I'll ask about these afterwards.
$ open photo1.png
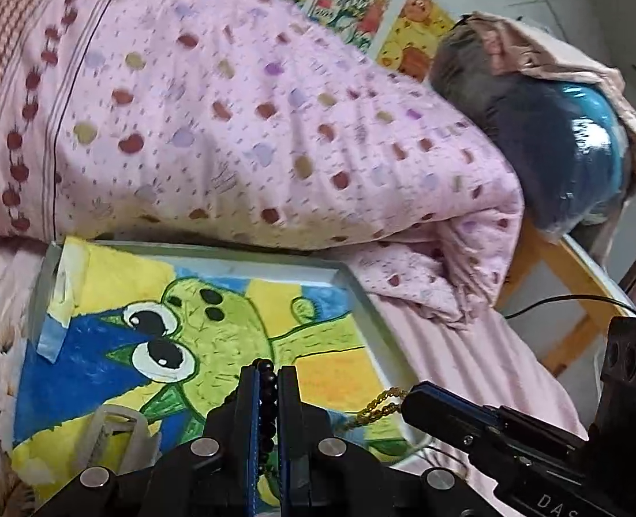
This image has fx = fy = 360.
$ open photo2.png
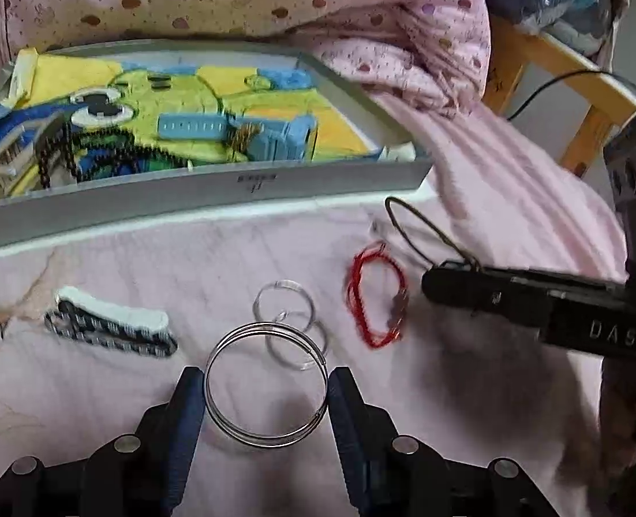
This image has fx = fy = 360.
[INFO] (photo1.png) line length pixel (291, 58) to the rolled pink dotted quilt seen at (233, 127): 0.120m
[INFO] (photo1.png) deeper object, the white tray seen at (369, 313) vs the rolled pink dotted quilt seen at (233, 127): the white tray
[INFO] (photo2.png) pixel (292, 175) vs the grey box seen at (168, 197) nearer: the grey box seen at (168, 197)
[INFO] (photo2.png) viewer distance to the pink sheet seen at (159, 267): 0.157m
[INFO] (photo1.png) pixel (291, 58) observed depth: 0.323m
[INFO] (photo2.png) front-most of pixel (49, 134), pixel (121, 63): pixel (49, 134)
